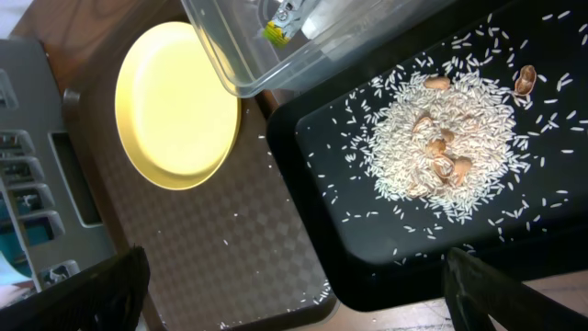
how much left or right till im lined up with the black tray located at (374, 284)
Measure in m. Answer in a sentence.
I need to move sideways to line up with the black tray located at (374, 284), and the move is 0.075 m right.
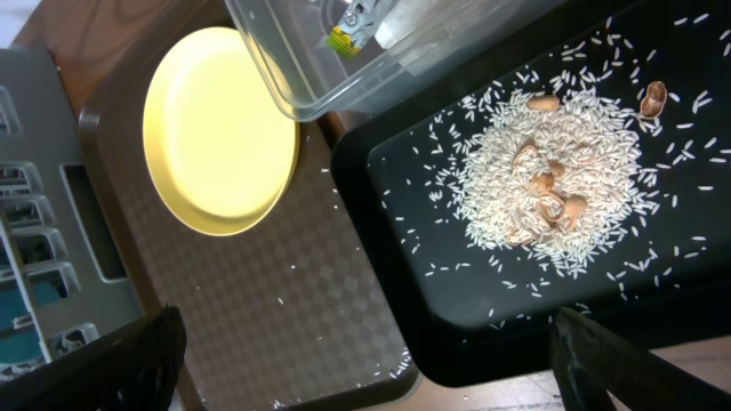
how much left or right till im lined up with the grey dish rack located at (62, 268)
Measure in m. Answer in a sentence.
I need to move sideways to line up with the grey dish rack located at (62, 268), and the move is 0.314 m left.
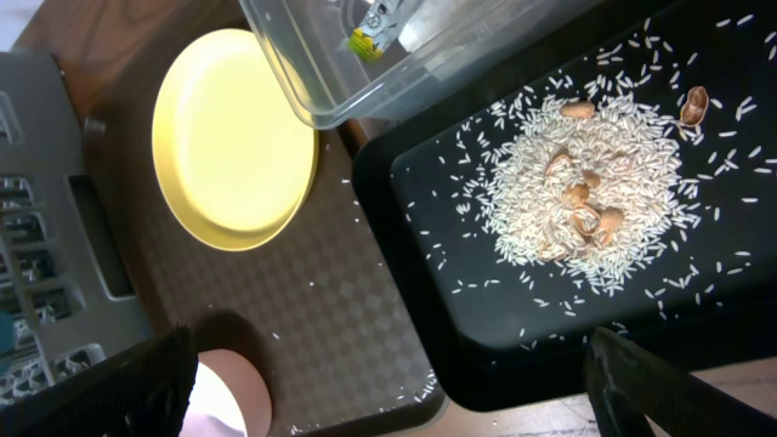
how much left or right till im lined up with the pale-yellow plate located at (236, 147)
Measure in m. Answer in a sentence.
I need to move sideways to line up with the pale-yellow plate located at (236, 147), and the move is 0.134 m left.
